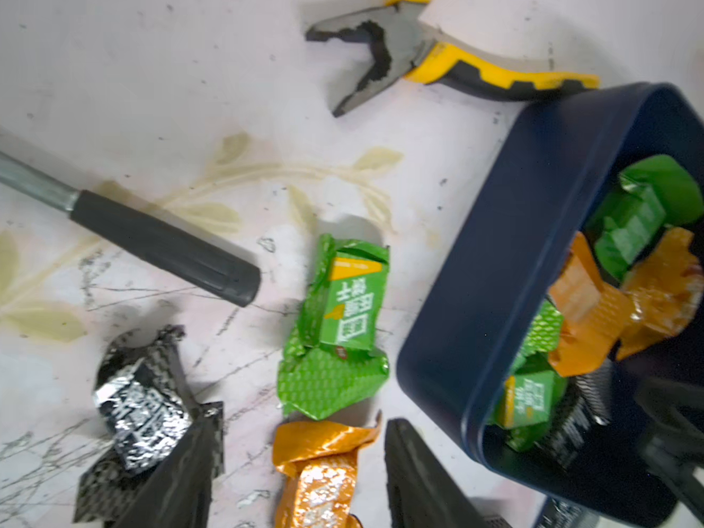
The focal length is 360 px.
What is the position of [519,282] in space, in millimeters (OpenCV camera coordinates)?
(75, 7, 180)

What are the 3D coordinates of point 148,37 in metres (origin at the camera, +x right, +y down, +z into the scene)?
(-0.082, -0.086, 0.129)

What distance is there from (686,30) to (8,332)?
432 mm

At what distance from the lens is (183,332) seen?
0.146 m

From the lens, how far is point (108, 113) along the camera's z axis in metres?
0.128

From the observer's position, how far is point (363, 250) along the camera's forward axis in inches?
7.07

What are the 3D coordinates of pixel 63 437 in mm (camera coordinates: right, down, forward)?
(-127, 72, 145)

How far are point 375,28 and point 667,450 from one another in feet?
0.700

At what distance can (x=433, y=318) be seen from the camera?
0.208 metres

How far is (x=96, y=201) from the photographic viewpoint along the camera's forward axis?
0.123 meters

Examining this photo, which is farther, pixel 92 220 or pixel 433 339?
pixel 433 339

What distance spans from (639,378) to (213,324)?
305 mm

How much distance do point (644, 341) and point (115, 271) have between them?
0.335 metres

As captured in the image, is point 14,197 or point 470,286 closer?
point 14,197

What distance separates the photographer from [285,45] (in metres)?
0.154

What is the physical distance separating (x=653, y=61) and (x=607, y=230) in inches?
4.67

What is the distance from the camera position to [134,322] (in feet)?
0.488

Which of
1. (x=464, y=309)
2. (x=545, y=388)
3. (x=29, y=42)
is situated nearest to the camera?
(x=29, y=42)

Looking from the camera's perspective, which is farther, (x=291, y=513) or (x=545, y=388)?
(x=545, y=388)

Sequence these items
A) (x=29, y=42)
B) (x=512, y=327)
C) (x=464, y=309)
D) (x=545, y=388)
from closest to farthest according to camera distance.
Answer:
(x=29, y=42) → (x=512, y=327) → (x=464, y=309) → (x=545, y=388)

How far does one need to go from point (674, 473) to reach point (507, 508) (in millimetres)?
141

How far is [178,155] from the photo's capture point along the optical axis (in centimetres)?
14.3

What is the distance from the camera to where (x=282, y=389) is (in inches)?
6.23
